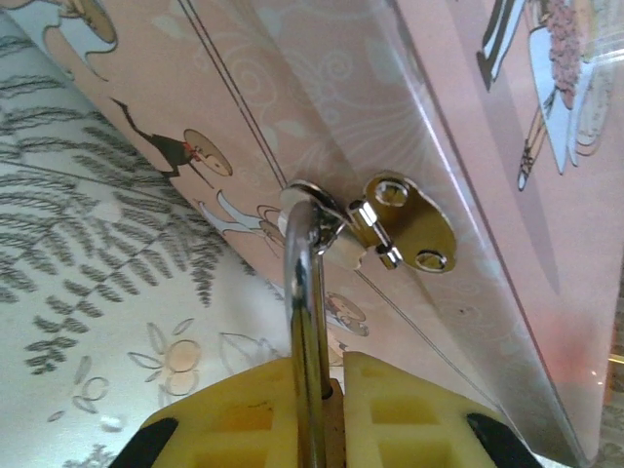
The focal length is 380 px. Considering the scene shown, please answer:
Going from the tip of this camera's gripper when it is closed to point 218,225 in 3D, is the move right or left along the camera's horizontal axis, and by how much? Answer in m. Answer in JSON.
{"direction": "left", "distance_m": 0.030}

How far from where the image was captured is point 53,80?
9.2 centimetres

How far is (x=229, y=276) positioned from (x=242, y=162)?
0.189 ft

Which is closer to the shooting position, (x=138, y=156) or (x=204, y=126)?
(x=204, y=126)

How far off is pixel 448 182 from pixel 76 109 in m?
0.093

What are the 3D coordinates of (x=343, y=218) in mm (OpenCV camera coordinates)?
(5, -3, 71)

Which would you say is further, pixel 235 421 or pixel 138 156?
pixel 138 156

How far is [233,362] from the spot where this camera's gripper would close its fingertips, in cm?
4.7

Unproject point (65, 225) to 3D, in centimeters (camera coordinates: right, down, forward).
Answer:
(-6.3, -0.2, 9.4)

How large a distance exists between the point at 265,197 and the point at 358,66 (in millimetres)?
44

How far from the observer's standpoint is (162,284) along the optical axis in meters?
0.112

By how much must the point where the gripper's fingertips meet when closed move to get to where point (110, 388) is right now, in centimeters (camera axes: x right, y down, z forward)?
(-5.8, 0.8, 0.9)

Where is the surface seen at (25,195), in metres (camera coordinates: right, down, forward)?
(-0.068, -0.009, 0.089)

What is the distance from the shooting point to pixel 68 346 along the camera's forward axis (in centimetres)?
9.6

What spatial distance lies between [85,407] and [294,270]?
77mm

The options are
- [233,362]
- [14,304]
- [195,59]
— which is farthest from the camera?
[233,362]

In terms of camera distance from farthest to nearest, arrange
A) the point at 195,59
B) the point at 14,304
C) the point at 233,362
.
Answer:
the point at 233,362
the point at 14,304
the point at 195,59

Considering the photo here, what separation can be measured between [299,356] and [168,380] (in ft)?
0.218

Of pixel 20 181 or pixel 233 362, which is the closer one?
pixel 20 181

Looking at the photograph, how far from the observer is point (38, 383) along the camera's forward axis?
0.091 meters

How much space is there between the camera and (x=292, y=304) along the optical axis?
0.066m

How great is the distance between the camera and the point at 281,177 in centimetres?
7.6

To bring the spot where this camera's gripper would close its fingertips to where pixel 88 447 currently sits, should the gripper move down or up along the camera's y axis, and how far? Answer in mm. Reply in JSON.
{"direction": "down", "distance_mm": 22}

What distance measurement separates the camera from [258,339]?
0.137 meters

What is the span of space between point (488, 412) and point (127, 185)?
10.1 centimetres

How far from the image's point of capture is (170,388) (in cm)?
11.4

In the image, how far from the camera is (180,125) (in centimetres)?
8.1
